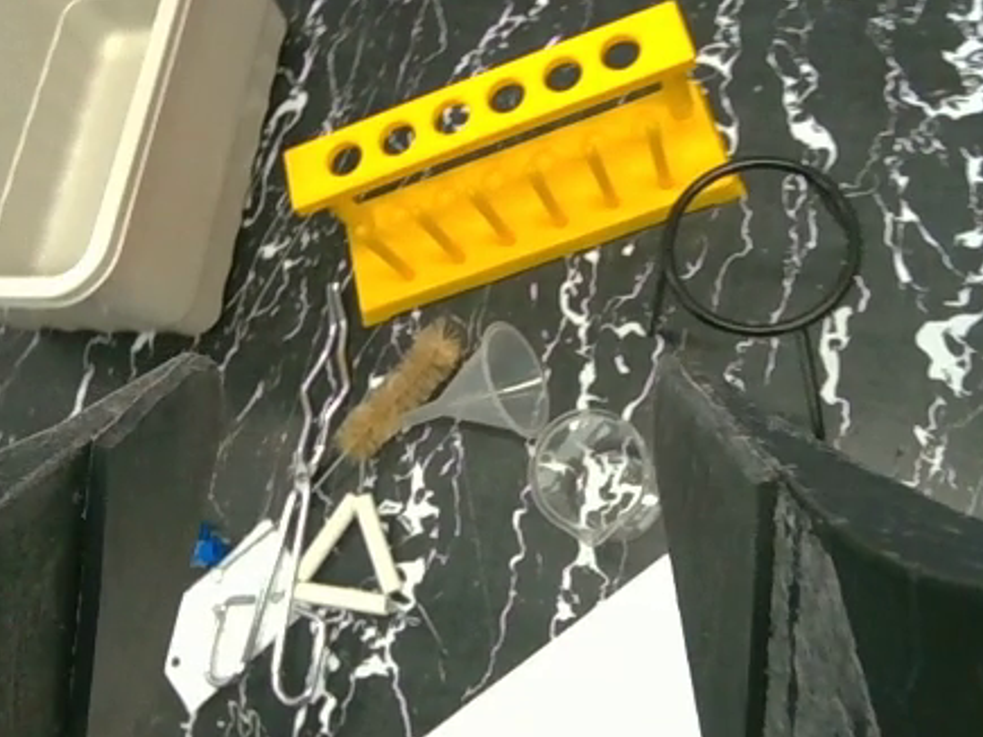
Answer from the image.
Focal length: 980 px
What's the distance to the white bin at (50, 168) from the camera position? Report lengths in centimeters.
71.4 centimeters from the camera.
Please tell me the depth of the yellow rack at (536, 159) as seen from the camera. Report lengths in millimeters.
Somewhere near 540 millimeters.
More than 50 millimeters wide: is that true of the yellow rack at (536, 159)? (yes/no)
yes
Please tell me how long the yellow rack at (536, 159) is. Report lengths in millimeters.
Roughly 217 millimeters.
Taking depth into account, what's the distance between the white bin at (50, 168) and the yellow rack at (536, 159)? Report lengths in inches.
It's about 15.2 inches.
